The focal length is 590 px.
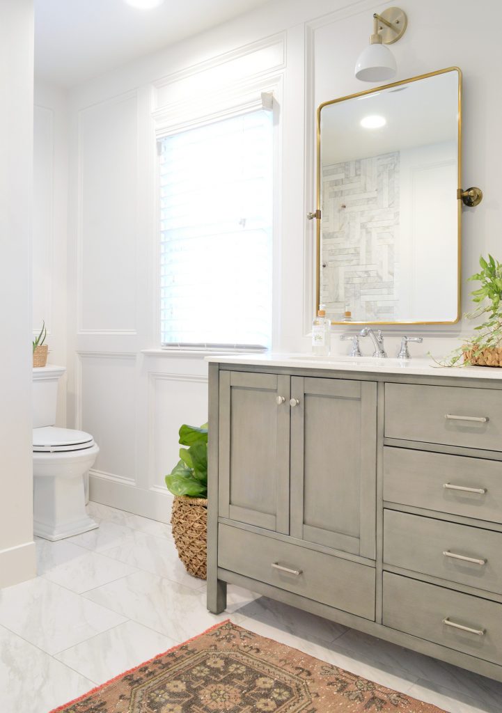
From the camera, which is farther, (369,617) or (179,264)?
(179,264)

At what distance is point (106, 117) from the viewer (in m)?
3.33

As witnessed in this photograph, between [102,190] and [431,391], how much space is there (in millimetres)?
2456

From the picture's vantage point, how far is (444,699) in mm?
1600

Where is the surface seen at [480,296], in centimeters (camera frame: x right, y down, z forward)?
(74, -19, 192)

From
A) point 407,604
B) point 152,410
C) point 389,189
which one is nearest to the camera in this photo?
point 407,604

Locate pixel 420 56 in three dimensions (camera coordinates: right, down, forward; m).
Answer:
(0.60, -1.07, 2.11)

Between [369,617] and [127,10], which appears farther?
[127,10]

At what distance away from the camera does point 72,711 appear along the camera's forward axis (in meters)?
1.52

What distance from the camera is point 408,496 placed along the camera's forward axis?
1.61 m

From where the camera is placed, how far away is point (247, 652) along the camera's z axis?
181 cm

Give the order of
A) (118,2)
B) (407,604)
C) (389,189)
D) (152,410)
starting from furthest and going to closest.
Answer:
(152,410) → (118,2) → (389,189) → (407,604)

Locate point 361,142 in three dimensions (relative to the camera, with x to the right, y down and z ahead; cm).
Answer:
(42, -81, 223)

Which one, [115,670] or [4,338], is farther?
[4,338]

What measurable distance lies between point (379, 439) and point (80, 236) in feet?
8.17

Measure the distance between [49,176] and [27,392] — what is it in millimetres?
1691

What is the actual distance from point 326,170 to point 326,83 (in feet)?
1.18

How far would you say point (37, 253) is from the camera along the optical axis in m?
3.49

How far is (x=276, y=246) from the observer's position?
2.57m

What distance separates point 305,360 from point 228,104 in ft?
4.60

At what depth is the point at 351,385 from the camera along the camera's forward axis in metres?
1.71

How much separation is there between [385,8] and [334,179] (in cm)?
64

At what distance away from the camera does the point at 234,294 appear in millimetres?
2752
